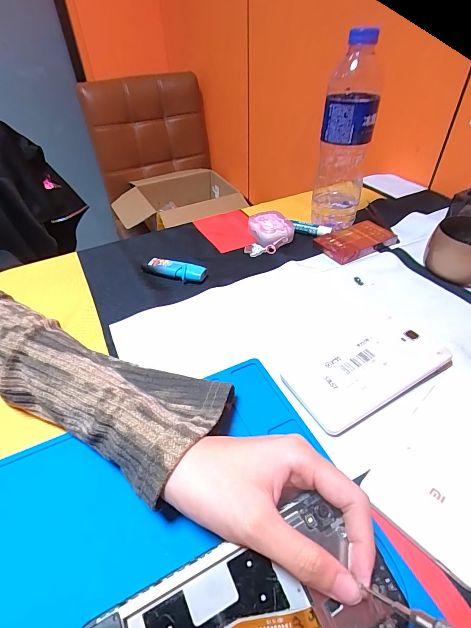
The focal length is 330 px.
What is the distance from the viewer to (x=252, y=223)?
0.47 metres

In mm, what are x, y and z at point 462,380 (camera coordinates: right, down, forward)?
(192, 56, 284)

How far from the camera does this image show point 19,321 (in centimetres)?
27.1

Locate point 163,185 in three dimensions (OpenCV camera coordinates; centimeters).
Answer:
(-25.7, -45.6, 119.3)

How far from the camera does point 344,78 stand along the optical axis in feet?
1.27

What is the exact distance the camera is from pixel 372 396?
26.8 cm

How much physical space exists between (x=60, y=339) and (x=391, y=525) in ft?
0.86

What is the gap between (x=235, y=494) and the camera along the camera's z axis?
6.86 inches

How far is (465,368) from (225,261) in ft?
0.96

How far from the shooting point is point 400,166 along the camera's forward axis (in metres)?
0.64

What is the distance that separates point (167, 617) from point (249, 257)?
1.210 ft

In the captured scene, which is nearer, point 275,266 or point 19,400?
point 19,400

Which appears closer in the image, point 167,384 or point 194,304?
point 167,384

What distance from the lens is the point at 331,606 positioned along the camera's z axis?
0.544ft

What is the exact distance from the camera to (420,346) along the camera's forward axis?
302mm

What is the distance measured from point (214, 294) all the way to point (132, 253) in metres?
0.15

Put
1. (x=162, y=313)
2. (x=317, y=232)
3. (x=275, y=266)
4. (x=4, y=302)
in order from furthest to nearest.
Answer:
(x=317, y=232) > (x=275, y=266) > (x=162, y=313) > (x=4, y=302)

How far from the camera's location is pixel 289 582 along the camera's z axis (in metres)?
0.17

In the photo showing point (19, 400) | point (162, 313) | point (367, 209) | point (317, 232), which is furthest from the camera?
point (367, 209)

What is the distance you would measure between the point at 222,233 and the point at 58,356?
0.32 meters

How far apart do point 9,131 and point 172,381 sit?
78.4cm

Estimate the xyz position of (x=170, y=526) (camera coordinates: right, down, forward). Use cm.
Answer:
(-4.1, 13.4, 21.1)

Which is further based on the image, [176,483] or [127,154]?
[127,154]
